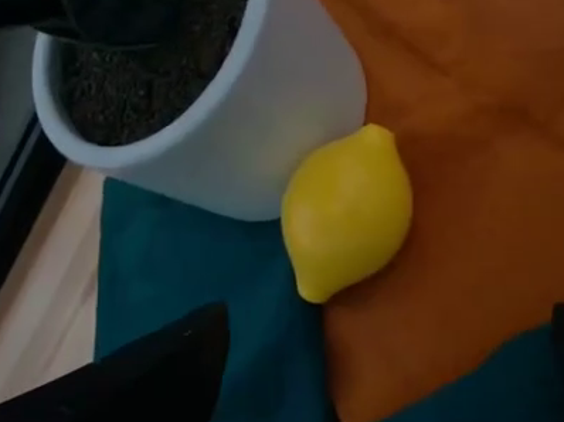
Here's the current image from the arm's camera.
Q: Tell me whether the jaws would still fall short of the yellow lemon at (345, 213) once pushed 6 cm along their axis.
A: No
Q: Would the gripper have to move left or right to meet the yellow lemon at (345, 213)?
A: left
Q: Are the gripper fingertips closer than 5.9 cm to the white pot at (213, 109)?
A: No
